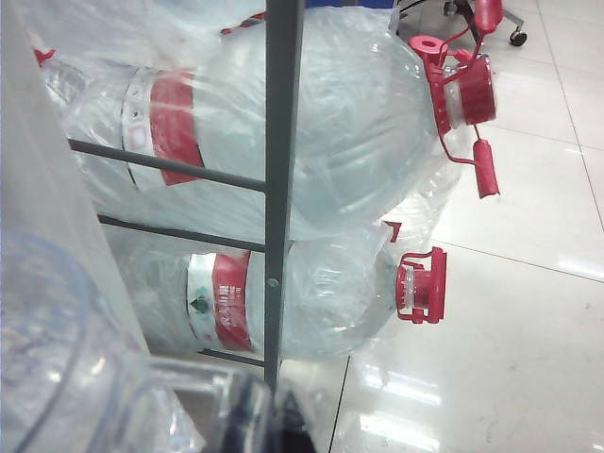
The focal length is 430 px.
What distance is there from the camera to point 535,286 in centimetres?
99.3

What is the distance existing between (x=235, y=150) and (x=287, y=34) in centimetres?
15.2

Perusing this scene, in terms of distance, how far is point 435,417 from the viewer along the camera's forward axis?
77.6 cm

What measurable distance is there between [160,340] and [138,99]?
37.8cm

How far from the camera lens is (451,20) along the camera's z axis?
189.3 centimetres

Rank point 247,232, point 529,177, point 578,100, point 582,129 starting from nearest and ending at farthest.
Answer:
point 247,232
point 529,177
point 582,129
point 578,100

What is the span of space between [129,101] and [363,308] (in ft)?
1.303

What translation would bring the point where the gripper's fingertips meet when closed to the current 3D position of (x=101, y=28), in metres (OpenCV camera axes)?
(-0.151, -0.191, 0.235)

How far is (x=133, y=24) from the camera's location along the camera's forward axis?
331mm

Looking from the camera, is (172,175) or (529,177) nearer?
(172,175)

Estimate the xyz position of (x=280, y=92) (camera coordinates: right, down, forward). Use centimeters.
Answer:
(-2.0, -9.3, 29.3)

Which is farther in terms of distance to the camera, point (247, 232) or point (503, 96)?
point (503, 96)

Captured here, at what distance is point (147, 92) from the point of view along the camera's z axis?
45.4cm

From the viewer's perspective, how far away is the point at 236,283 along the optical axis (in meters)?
0.629

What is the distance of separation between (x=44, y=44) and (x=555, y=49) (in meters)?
2.057

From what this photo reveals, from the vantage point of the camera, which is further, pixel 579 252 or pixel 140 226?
pixel 579 252

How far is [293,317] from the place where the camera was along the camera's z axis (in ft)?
1.981

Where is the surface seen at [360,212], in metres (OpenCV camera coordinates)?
(0.051, -0.015, 0.436)

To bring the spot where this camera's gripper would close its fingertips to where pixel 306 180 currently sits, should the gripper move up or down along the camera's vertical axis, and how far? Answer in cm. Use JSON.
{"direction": "up", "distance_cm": 8.2}

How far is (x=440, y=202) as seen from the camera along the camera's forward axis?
832mm

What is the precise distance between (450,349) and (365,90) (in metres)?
0.652

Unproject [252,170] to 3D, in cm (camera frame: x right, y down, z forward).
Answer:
(-5.3, -5.3, 39.3)

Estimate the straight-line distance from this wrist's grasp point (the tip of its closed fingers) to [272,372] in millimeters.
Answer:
552

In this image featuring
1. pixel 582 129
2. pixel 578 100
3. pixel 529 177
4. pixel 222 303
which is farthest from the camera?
pixel 578 100

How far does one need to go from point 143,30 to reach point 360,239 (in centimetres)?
41.4

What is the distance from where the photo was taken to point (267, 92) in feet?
0.966

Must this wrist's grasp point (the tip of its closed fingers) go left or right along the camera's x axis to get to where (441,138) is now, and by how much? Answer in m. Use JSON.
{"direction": "right", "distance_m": 0.141}
